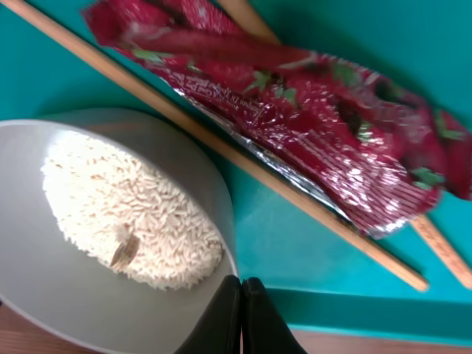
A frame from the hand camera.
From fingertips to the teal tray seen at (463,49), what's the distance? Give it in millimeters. Approximately 107 mm.
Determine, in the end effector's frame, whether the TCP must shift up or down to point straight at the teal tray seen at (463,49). Up.
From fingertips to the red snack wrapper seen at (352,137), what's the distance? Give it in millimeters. Approximately 59 mm.
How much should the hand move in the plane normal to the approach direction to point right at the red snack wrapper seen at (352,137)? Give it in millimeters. 36 mm right, 39 mm up.
